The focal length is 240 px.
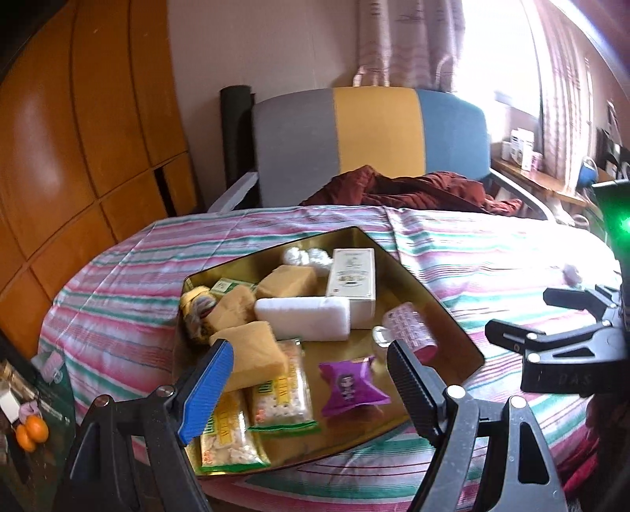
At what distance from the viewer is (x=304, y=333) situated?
0.26m

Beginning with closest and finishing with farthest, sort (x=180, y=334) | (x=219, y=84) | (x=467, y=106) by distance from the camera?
(x=180, y=334), (x=467, y=106), (x=219, y=84)

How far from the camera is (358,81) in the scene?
2.986 ft

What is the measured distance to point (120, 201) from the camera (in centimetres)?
73.7

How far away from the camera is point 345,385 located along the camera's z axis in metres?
0.18

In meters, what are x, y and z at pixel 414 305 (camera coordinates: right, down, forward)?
(0.114, 0.033, 0.246)

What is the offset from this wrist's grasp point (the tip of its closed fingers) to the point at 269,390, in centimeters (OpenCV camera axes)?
(-3.7, 7.0, 7.2)

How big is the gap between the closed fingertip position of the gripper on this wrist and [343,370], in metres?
0.09

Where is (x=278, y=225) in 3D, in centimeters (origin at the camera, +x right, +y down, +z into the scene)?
(-6.5, -10.6, 51.0)

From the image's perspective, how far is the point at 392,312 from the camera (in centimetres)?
25.2

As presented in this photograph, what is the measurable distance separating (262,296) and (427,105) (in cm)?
109.4

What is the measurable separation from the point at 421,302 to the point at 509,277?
0.22m

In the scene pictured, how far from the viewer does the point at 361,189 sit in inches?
25.10

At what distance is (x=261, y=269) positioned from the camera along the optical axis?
35.7 cm

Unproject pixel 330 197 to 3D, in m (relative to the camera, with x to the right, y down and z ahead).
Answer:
(0.059, -0.217, 0.648)

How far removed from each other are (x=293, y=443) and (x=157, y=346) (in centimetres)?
23.4

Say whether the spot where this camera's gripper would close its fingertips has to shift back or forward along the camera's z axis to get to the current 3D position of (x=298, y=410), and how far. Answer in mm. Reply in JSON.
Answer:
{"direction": "forward", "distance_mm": 56}

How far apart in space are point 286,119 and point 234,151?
0.31m

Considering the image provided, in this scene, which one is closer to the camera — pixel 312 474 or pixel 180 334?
pixel 312 474

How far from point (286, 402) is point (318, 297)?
0.11m

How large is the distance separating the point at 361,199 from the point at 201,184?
1149 mm

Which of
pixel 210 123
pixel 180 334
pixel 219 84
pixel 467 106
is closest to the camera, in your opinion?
pixel 180 334

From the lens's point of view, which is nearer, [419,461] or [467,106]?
[419,461]

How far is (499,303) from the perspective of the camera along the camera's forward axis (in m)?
0.27

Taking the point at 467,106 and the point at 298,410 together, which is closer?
the point at 298,410

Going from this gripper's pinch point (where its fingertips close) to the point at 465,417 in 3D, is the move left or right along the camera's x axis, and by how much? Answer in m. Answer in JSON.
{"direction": "right", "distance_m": 0.050}

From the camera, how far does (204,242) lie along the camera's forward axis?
506 millimetres
